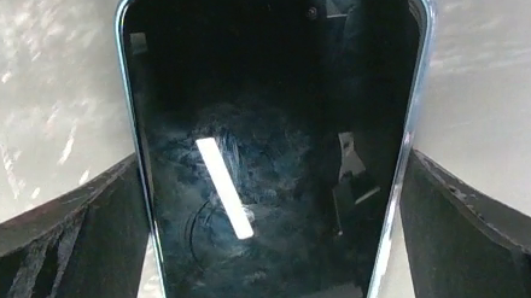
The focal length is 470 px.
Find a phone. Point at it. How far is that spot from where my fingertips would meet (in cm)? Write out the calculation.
Where the fingertips would meet: at (276, 161), depth ~ 14.9 cm
Phone: at (273, 65), depth ~ 11.6 cm
Forward = object depth - fingertip depth = 11.6 - 14.9 = -3.3 cm
Right of the fingertips ~ 0.0 cm
Down from the fingertips ~ -2.8 cm
Straight-line distance = sqrt(forward**2 + right**2 + down**2) = sqrt((-3.3)**2 + 0.0**2 + (-2.8)**2) = 4.3 cm
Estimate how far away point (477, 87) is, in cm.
14.0
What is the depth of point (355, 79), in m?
0.119
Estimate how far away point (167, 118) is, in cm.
12.2
